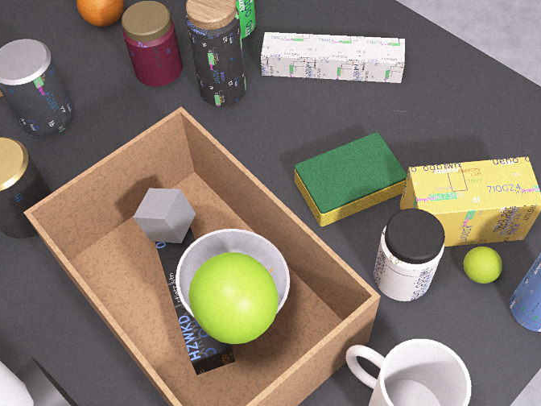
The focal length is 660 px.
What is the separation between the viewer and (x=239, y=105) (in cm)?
87.8

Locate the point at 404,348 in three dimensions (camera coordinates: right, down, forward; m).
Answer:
(0.118, 0.128, 0.589)

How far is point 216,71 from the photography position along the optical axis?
0.812m

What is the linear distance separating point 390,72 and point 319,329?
361mm

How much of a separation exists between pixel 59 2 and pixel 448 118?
0.595 m

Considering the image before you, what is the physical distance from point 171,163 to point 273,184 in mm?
127

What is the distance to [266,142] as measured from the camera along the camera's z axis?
844mm

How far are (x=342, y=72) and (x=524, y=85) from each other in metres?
0.237

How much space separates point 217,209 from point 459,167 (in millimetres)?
279

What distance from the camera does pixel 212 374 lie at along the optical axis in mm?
687

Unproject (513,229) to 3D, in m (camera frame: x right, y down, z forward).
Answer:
(0.266, 0.030, 0.736)

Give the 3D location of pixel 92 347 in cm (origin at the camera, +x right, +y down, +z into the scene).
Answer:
(-19.1, 15.6, 71.0)

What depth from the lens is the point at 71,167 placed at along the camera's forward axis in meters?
0.835

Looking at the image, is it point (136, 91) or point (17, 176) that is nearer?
point (17, 176)

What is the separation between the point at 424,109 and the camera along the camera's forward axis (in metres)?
0.862

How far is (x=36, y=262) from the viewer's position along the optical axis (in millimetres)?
766

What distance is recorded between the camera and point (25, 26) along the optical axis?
0.971 m

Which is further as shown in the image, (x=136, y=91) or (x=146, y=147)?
(x=136, y=91)

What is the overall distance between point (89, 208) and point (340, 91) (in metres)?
0.366

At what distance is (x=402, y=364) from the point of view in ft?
2.078
